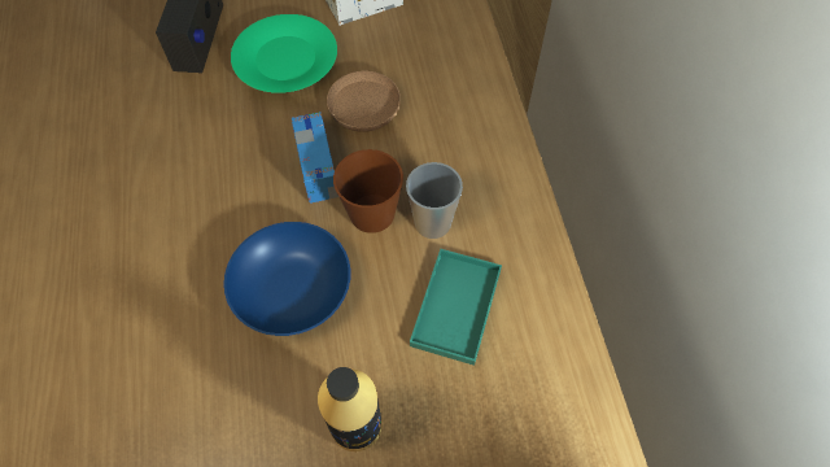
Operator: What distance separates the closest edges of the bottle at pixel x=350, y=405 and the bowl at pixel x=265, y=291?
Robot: 8.7 centimeters
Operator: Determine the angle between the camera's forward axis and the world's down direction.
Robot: 29°
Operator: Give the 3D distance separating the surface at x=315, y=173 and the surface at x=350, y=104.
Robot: 17.2 centimeters
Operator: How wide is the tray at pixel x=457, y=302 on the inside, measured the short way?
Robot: 7.8 centimeters
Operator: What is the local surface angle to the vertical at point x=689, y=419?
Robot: 0°
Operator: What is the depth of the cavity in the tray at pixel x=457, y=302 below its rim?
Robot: 1.4 centimeters
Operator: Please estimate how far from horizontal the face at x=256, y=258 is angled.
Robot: 43°
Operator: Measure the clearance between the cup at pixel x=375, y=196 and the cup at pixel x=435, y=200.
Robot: 0.6 centimeters
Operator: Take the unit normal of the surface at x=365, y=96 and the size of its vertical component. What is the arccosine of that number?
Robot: 0°
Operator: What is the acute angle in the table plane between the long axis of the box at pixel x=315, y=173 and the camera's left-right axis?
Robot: 76°
